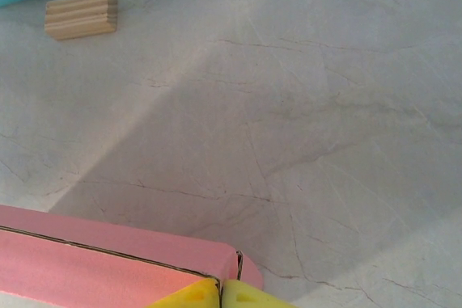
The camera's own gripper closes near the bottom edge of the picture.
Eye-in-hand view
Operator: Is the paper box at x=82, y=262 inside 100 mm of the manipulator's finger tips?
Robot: Yes.
